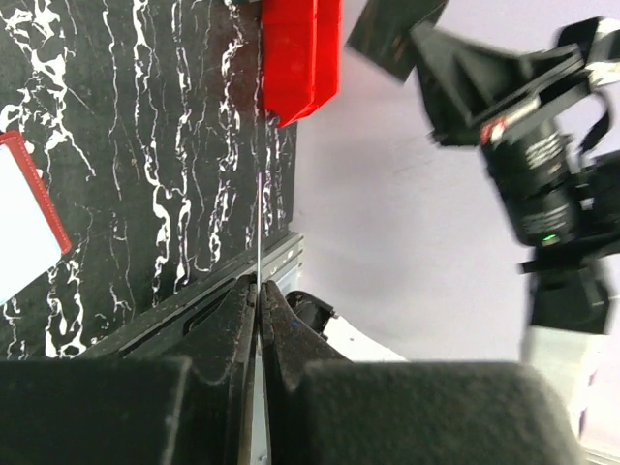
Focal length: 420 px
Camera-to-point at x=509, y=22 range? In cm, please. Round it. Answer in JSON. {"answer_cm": 63}
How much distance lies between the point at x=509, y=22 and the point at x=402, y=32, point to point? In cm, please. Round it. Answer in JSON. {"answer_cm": 41}
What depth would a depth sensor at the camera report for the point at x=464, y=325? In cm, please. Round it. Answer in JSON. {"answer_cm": 78}
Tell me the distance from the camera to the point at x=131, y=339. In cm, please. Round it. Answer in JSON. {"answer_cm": 42}
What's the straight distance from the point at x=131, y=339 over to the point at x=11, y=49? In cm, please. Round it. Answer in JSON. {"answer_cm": 29}
